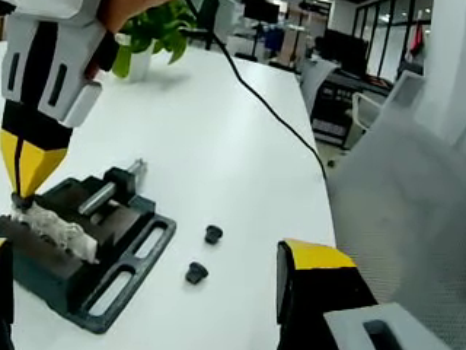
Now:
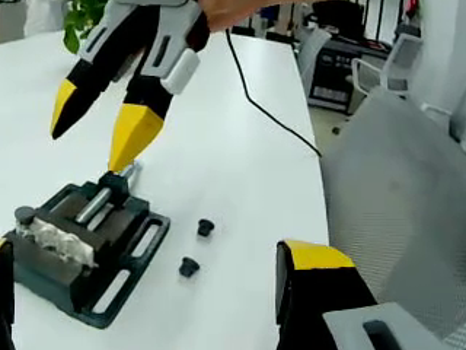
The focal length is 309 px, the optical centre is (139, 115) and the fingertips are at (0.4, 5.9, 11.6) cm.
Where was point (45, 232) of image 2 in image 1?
[44, 219]
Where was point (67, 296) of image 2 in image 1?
[62, 292]
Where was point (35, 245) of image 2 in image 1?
[31, 233]
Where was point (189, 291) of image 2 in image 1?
[195, 297]
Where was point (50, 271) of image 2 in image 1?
[45, 263]
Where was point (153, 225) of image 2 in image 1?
[158, 227]
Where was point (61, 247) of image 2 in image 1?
[60, 237]
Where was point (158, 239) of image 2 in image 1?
[163, 243]
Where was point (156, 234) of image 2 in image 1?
[161, 237]
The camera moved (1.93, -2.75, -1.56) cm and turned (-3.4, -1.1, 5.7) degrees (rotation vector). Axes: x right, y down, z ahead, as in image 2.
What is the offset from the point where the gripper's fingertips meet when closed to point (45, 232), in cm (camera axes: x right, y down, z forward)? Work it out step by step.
In image 1: (44, 219)
Lens distortion: too large to triangulate
Estimated depth ≈ 23.6 cm
Right of the camera ≈ -7.8 cm
Down from the camera ≈ 9.8 cm
From the fingertips = (right, down, depth) - fingertips = (-7.8, 9.8, 23.6) - (0.4, 5.9, 11.6) = (-8.2, 3.9, 12.0) cm
If I closed now, would that point be between the fingertips? no
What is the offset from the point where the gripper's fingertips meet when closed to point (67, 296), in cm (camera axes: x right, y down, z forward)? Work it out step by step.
In image 1: (62, 292)
Lens distortion: too large to triangulate
Estimated depth ≈ 19.9 cm
Right of the camera ≈ -5.4 cm
Down from the camera ≈ 13.7 cm
From the fingertips = (right, down, depth) - fingertips = (-5.4, 13.7, 19.9) - (0.4, 5.9, 11.6) = (-5.8, 7.8, 8.3) cm
If I closed now, would that point be between the fingertips? no
